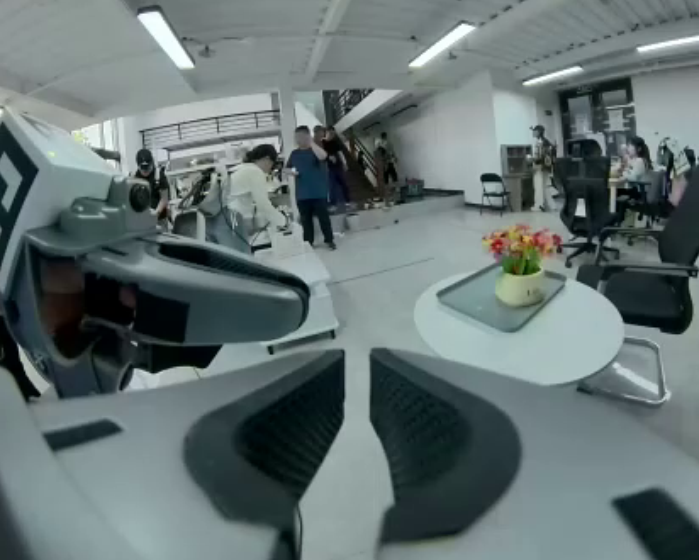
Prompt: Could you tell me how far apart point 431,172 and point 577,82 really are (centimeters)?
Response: They're about 402.3 cm apart.

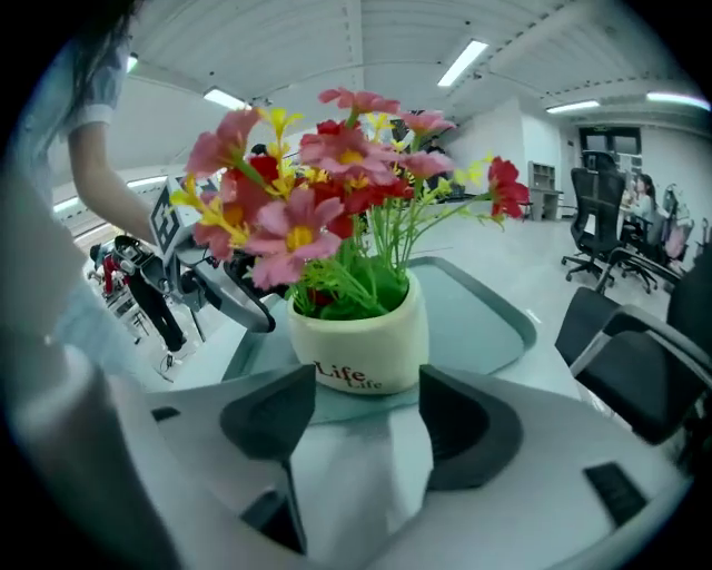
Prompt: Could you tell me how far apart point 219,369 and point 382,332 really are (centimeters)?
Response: They're about 23.6 cm apart.

